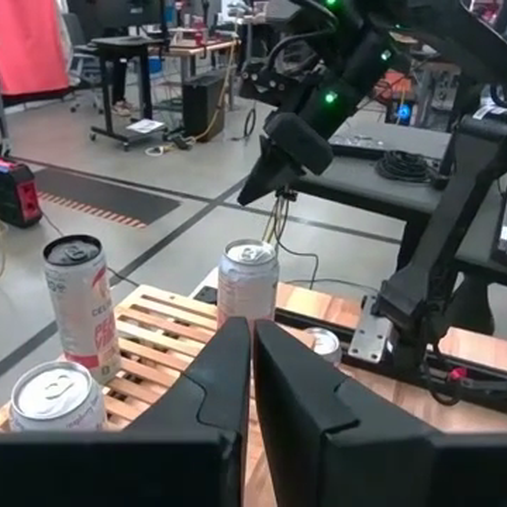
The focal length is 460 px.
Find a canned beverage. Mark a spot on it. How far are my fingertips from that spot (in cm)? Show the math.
Where the fingertips would meet: at (252, 337), depth ≈ 11.0 cm
Canned beverage: at (72, 254), depth ≈ 41.9 cm
Forward = object depth − fingertip depth = 41.9 − 11.0 = 30.9 cm
Right of the fingertips ≈ -13.6 cm
Down from the fingertips ≈ -2.2 cm
Straight-line distance = √(forward² + right² + down²) = √(30.9² + (-13.6)² + (-2.2)²) = 33.8 cm
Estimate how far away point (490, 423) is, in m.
0.641
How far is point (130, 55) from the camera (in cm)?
426.6
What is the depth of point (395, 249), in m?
2.823
